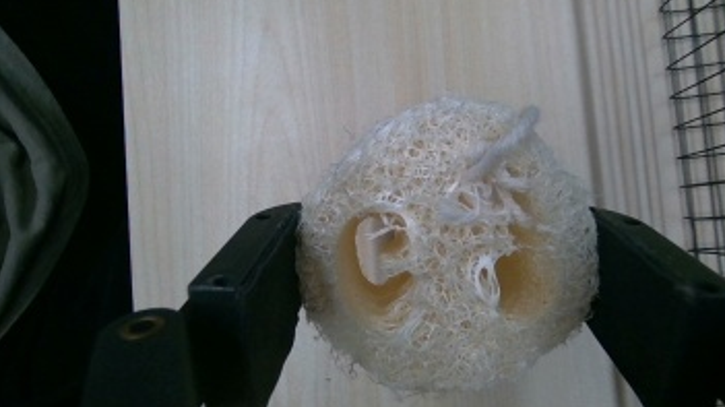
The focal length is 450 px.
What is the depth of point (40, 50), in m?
0.305
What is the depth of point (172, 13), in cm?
20.7
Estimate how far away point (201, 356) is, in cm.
6.7
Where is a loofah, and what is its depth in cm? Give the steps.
Location: (447, 263)
Edges: (319, 327), (570, 176)
Apparent size = √((570 − 319)² + (327 − 176)²) = 293 px
True size ≈ 5.2 cm
Distance from the camera = focal length × true size / apparent size = 450 × 5.2 / 293 = 8.0 cm
